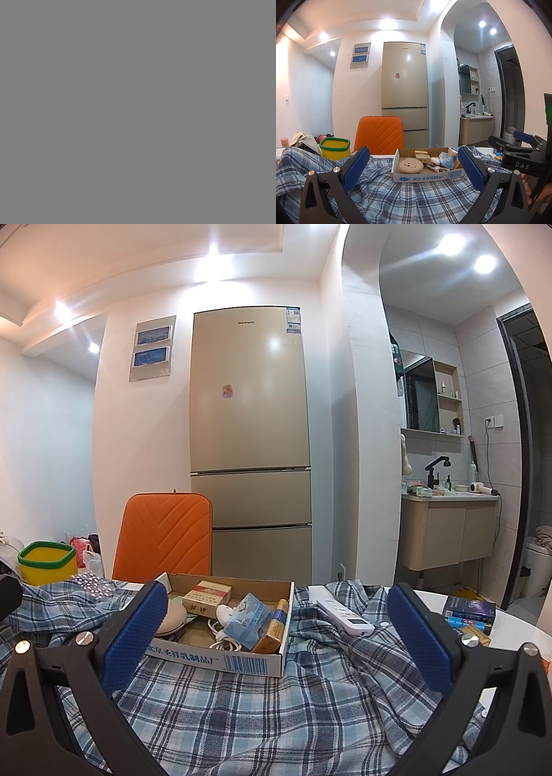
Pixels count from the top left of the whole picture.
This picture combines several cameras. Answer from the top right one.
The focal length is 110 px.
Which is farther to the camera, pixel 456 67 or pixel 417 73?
pixel 456 67

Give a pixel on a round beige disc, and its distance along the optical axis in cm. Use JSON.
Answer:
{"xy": [411, 165], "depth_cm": 32.7}

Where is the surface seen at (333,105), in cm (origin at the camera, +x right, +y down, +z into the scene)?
(-133.8, -17.8, 138.7)

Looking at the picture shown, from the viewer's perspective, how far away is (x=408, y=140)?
3.820 feet

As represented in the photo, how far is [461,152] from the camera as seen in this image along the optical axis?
0.099 m

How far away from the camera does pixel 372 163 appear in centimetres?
38.6

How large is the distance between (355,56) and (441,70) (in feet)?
4.704

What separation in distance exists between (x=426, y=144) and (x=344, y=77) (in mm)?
1628

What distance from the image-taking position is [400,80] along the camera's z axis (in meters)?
1.098

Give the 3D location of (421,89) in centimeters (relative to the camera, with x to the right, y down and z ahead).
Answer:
(8.8, -30.4, 115.8)

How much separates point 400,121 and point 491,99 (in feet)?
6.540

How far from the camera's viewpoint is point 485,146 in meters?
1.852

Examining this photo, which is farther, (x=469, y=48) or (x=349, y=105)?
(x=469, y=48)

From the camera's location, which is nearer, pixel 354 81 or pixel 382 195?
pixel 382 195

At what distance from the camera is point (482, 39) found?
134.4 cm

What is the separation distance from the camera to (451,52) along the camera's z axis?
1.293 metres

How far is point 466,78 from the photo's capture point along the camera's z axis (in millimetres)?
1810

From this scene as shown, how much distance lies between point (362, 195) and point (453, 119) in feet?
4.419
